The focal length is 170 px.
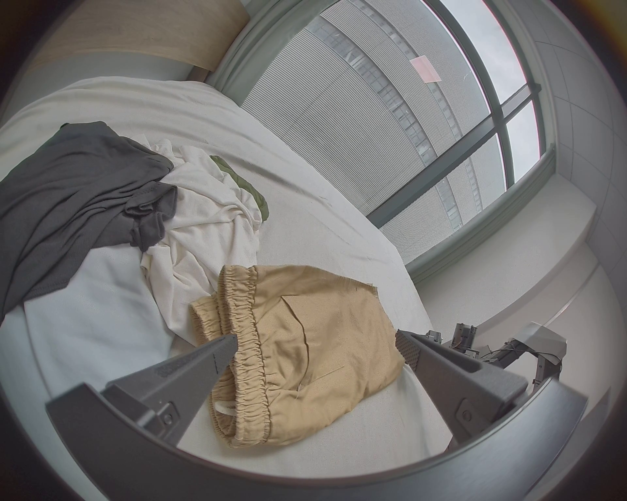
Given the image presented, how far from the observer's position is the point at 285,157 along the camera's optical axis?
0.668 m

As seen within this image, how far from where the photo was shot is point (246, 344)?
0.124m

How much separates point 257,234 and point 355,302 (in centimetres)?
27.0

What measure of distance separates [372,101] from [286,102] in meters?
0.566

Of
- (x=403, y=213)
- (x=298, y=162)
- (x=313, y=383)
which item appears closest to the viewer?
(x=313, y=383)

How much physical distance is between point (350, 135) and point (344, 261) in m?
1.060

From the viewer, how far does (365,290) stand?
46.3 centimetres

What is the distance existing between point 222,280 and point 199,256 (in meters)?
0.036

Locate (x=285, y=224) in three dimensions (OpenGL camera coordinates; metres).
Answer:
(-0.061, 0.059, -0.374)

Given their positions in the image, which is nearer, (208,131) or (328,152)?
(208,131)

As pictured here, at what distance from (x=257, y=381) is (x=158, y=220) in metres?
0.166

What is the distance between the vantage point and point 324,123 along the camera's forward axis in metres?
1.017

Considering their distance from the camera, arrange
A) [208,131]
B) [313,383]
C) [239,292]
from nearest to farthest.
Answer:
[239,292] < [313,383] < [208,131]

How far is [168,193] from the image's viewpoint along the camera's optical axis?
14.3 centimetres

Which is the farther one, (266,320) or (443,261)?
(443,261)

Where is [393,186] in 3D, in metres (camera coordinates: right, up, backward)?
(0.726, 0.582, -1.374)

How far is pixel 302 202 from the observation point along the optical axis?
0.502 metres

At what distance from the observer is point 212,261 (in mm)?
153

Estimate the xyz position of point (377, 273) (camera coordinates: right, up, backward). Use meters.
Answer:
(0.254, -0.091, -0.641)

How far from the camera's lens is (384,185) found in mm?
1364

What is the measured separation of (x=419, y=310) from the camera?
854 millimetres

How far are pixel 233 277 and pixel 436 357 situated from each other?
152mm

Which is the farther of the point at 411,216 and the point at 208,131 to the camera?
the point at 411,216
